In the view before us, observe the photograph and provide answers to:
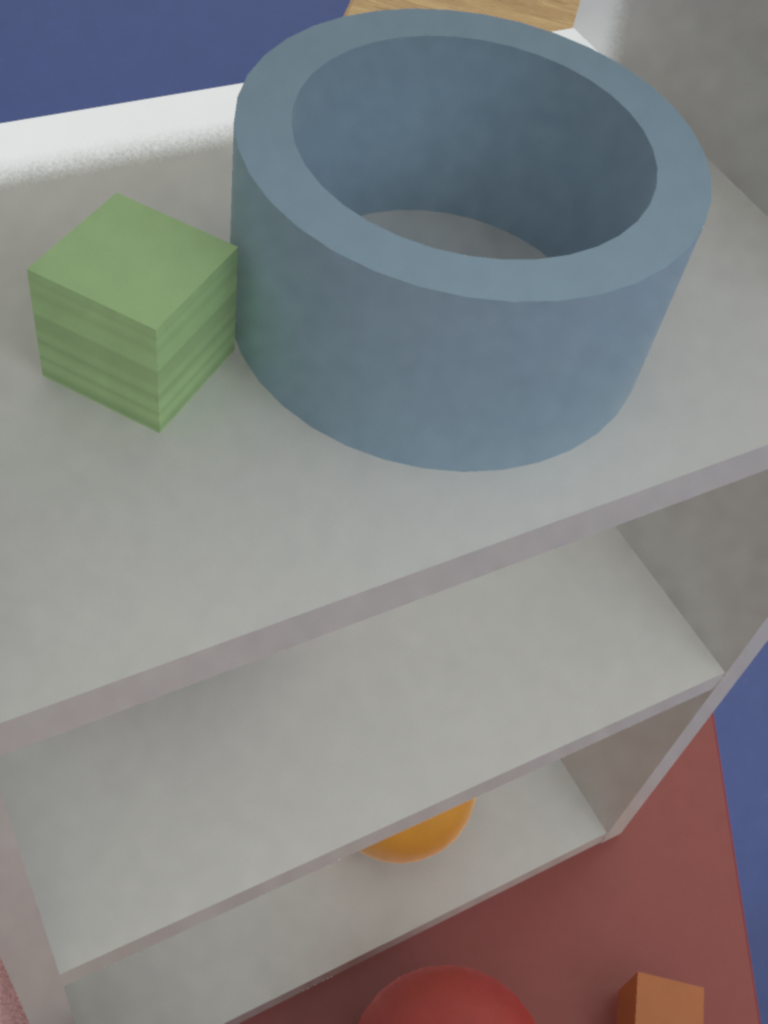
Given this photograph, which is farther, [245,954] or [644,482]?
[245,954]

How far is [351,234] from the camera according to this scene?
0.687 ft

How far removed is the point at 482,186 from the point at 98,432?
0.387 ft

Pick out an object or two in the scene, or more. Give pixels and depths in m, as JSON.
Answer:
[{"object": "block", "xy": [135, 310], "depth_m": 0.216}]

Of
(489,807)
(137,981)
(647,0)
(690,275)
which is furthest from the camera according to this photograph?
(489,807)

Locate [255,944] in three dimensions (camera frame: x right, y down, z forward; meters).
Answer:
(-0.051, 0.173, 0.455)

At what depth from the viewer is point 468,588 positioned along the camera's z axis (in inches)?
15.70

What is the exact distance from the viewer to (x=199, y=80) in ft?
6.954

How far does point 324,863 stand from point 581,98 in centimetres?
22.4

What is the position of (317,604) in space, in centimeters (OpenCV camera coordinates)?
(-1.3, 1.8, 21.6)

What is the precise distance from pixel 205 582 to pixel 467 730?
0.170m

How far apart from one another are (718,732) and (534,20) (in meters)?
0.952

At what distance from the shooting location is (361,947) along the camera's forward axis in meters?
0.459

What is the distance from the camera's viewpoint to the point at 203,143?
299mm

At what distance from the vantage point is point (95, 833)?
32.9cm

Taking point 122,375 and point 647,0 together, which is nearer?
point 122,375

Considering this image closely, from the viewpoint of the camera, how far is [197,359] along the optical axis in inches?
9.36

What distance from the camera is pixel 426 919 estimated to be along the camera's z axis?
470 millimetres
